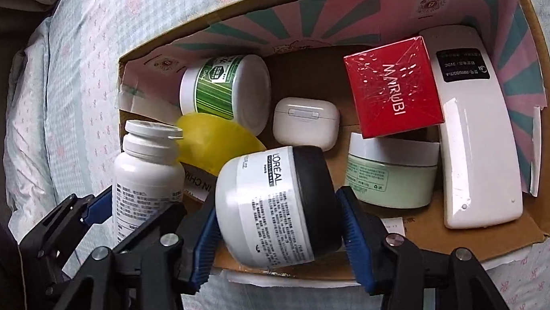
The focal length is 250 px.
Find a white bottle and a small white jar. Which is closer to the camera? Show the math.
White bottle: pixel (149, 173), depth: about 12.1 cm
Small white jar: pixel (229, 88), depth: about 17.2 cm
Depths: 12.1 < 17.2
Closer to the camera: white bottle
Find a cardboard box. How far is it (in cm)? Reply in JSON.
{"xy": [394, 89], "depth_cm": 10.2}
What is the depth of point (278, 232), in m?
0.085
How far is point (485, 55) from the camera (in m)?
0.132
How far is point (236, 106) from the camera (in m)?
0.173
